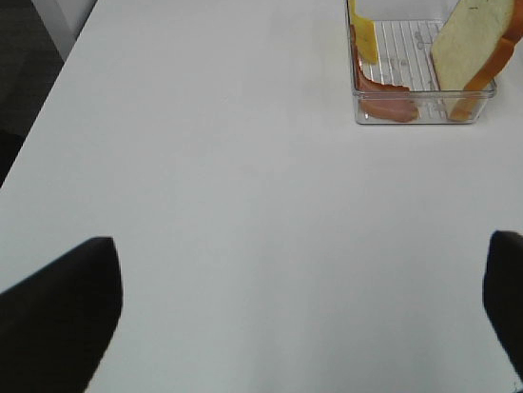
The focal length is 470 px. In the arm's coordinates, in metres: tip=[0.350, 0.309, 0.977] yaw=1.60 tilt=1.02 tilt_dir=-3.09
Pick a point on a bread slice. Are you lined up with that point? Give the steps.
Bread slice: at (472, 48)
Going straight down, the gripper lands: below the image
Gap right in the image ≈ 0.158 m
Gap up in the image ≈ 0.297 m
Image right, in the arm's axes = (cos(yaw), sin(yaw)) = (cos(1.60), sin(1.60)) = (-0.029, 1.000)
Image up, in the arm's axes = (-sin(yaw), cos(yaw)) = (-1.000, -0.029)
Move = gap right × image right + gap up × image up = 0.158 × (-0.029, 1.000) + 0.297 × (-1.000, -0.029) = (-0.302, 0.149) m
Goal = tip + move = (0.350, 0.309) + (-0.302, 0.149) = (0.048, 0.458) m
Distance to move = √((-0.302)² + 0.149²) = 0.337 m
Lined up (within 0.02 m)? 0.337 ≥ 0.02, so no
